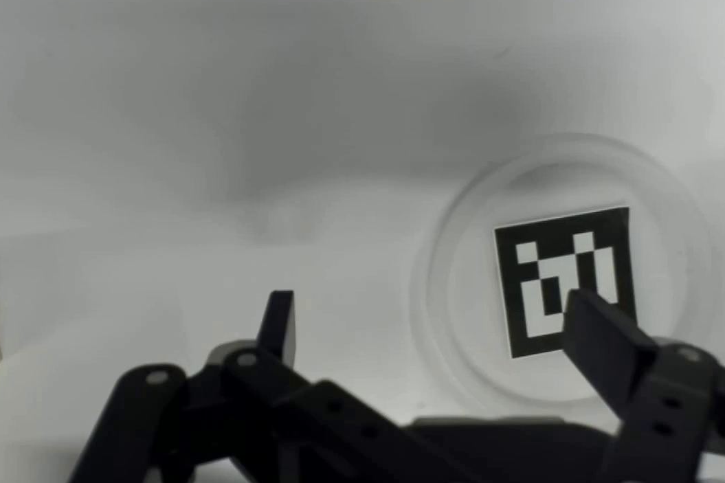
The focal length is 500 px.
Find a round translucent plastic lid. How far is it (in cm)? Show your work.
Location: (576, 175)
Edge pixels: (434, 368), (683, 187)
Size in the image = √((683 − 434)² + (368 − 187)²) = 308 px
Real size ≈ 12.6 cm
Depth = focal length × real size / size in the image = 500 × 12.6 / 308 = 20.5 cm
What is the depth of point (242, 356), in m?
0.115
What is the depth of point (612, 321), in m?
0.134
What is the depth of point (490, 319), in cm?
20.9
